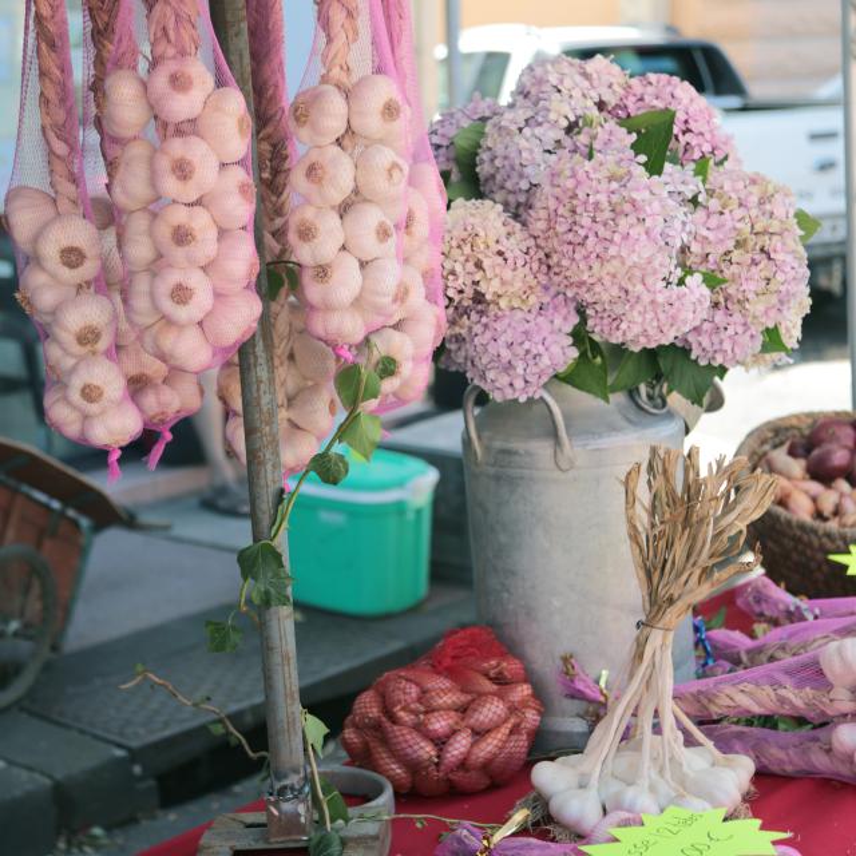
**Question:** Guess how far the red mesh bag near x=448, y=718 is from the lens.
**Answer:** 2.378 m.

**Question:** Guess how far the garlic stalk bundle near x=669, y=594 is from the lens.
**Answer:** 2.153 m.

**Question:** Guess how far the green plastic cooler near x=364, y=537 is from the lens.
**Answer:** 4.679 m.

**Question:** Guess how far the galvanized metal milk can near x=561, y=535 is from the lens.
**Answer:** 2.479 m.

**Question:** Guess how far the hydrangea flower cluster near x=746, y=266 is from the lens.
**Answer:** 2.461 m.

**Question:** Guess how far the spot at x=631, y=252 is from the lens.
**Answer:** 2.338 m.

